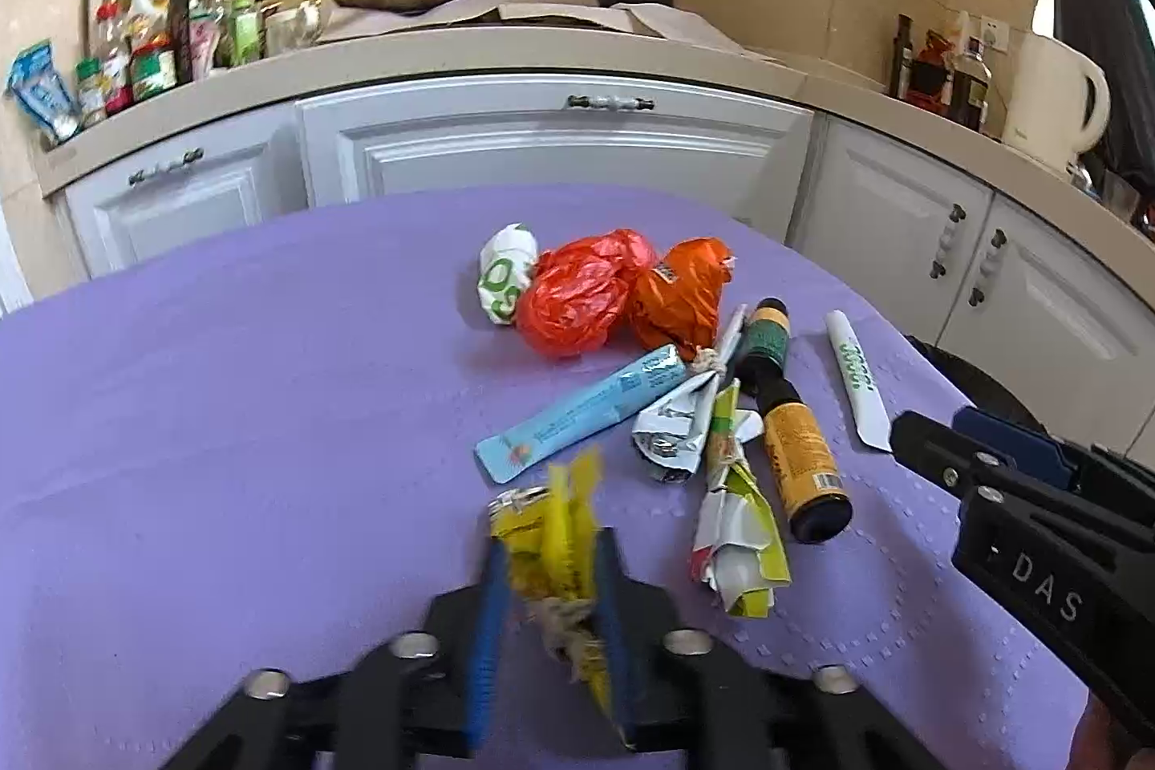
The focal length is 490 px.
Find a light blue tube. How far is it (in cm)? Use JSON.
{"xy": [629, 391], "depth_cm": 18.1}
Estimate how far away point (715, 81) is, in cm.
56.9
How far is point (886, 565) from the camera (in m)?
0.141
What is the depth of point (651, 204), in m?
0.396
